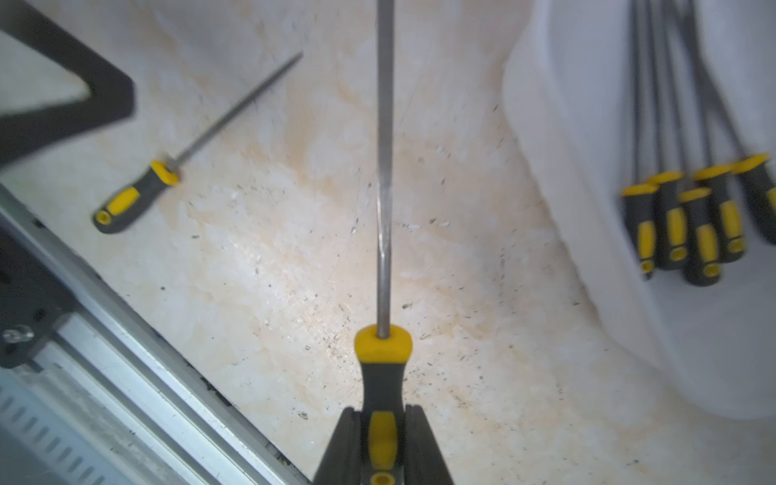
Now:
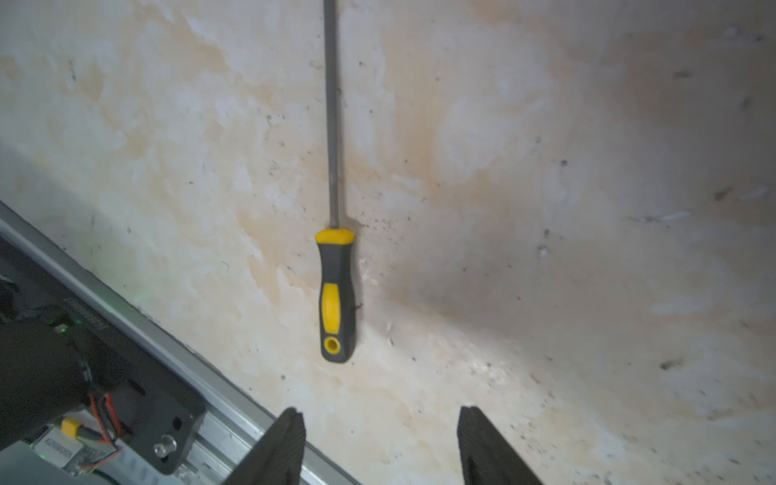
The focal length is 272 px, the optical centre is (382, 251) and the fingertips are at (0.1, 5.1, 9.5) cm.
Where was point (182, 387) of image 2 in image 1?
[53, 283]
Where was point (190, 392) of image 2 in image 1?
[62, 290]
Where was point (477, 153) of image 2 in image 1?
[328, 166]
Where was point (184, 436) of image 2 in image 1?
[43, 329]
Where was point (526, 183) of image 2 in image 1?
[350, 190]
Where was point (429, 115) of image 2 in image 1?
[305, 135]
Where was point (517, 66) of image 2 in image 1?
[354, 128]
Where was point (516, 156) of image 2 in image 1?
[347, 174]
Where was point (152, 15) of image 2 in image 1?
out of view
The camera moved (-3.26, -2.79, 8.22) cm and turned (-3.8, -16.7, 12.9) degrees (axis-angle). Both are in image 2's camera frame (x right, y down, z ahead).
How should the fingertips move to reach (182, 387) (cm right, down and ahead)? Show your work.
Match in image 1: (53, 283)
Lens distortion: small, but non-square pixels can throw off triangulation
Depth ≈ 17.3 cm
Right of the camera ≈ -12.7 cm
Down from the camera ≈ 8.1 cm
From the fingertips = (right, down, depth) - fingertips = (-12.7, 8.1, 17.3) - (0.1, 5.1, 9.5) = (-12.8, 3.0, 7.8) cm
Is that point where the fingertips would close? no
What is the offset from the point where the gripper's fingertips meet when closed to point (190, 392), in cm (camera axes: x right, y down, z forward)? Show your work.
Match in image 1: (62, 290)
Lens distortion: small, but non-square pixels can throw off triangulation
Depth ≈ 17.4 cm
Right of the camera ≈ -12.3 cm
Down from the camera ≈ 8.4 cm
From the fingertips = (right, down, depth) - fingertips = (-12.3, 8.4, 17.4) - (0.1, 5.1, 9.5) = (-12.4, 3.3, 7.9) cm
Is that point where the fingertips would close? no
